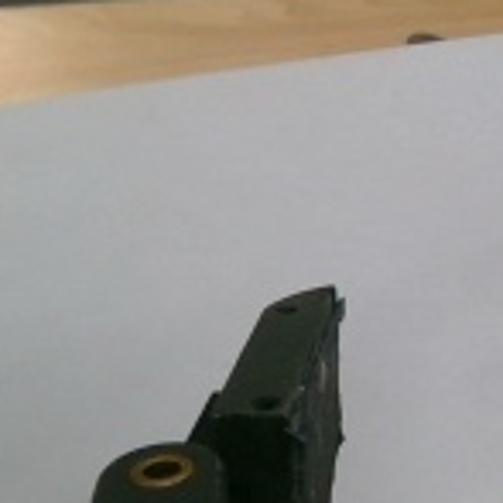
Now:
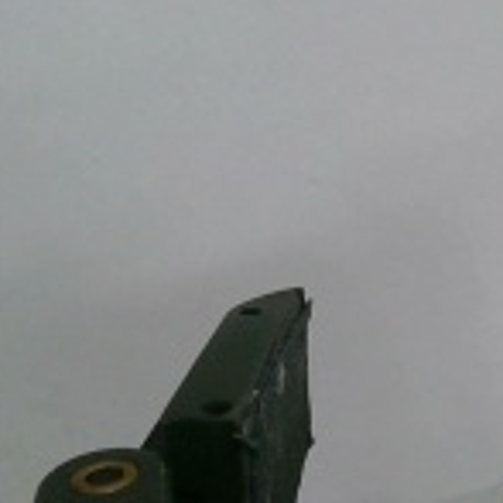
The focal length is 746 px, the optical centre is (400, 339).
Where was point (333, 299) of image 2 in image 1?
hidden
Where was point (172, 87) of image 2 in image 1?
[108, 303]
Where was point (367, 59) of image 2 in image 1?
[272, 249]
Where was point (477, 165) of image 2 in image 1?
[369, 327]
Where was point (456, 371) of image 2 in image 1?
out of view
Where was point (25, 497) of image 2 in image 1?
out of view
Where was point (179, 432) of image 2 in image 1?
on the gripper
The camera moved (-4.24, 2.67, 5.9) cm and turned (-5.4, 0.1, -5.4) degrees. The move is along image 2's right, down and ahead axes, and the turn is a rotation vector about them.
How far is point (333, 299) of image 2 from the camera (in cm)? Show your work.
Match in image 1: hidden, so can't triangulate
Estimated depth ≈ 22.6 cm
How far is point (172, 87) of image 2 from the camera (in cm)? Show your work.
Match in image 1: (108, 303)
Lens distortion: small
Without the rotation = (108, 303) rotated by (5.4, -0.1, 5.4) degrees = (111, 204)
Parallax in y = 204 - 87 = 117 px
Pixels from centre = 204 - 339 = -135 px
Depth = (focal length * move down - pixels from centre * move ahead) / parallax = (746 * 2.67 - (-135) * 5.9) / 117 = (1991.82 - (-796.5)) / 117 = 2788.32 / 117 = 23.8 cm
